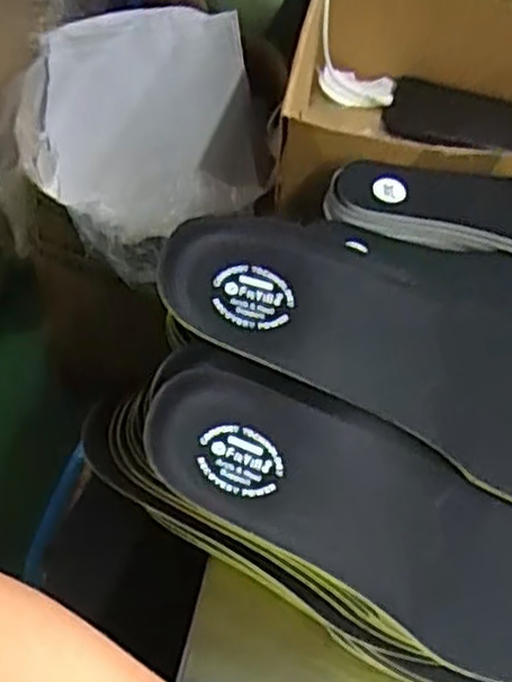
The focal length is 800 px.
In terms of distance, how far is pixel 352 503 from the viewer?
0.389m

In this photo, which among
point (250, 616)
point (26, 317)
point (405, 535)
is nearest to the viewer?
point (405, 535)

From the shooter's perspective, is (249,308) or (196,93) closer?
(249,308)

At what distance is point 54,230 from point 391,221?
688 mm

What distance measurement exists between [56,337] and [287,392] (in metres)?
0.963

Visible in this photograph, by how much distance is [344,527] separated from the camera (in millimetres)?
384

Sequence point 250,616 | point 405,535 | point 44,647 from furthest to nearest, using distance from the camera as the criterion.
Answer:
1. point 250,616
2. point 405,535
3. point 44,647

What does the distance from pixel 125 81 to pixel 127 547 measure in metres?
0.859

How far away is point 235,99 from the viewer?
4.430ft

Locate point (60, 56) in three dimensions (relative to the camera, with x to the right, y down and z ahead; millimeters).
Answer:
(-302, -430, 1284)

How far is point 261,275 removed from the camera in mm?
429

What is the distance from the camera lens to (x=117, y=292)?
1.159 m

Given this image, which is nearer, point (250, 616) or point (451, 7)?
point (250, 616)

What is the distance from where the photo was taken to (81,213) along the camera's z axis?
41.16 inches

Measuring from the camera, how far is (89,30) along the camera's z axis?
1.276m

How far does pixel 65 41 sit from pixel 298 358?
1.034 m

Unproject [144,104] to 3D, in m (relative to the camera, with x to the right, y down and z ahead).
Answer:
(-0.189, -0.391, 1.399)

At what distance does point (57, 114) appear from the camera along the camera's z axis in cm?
135.7

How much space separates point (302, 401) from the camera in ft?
1.329

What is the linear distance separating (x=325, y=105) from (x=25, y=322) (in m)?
0.786

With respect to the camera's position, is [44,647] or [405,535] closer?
[44,647]

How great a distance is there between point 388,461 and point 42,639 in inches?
7.91

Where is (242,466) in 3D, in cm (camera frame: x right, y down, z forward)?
(-0.7, 6.2, 38.4)
